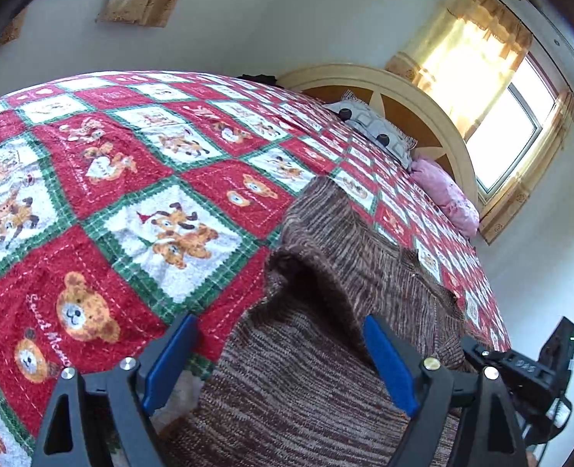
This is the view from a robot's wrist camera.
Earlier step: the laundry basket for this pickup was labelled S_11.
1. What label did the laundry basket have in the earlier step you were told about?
S_11
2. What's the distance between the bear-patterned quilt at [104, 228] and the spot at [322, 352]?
It's about 153 millimetres.
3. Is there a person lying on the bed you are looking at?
No, nobody is there.
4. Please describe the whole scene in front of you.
A bed with a rounded wooden headboard is covered by a patchwork-style quilt with a bear pattern. A dark brown fabric item lies in a loose heap on it, and pillows rest near the headboard. Light comes in through a window with yellowish curtains, and parts of a gripper with blue tips show along the bottom edge.
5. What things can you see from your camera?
I can see a bed with a patterned quilt, a dark brown piece of clothing or cloth, pillows, a wooden headboard, curtains and a window.
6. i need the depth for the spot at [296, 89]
About 1536 millimetres.
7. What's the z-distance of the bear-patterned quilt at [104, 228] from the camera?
Its depth is about 109 millimetres.
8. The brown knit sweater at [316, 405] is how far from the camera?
Close to 102 millimetres.
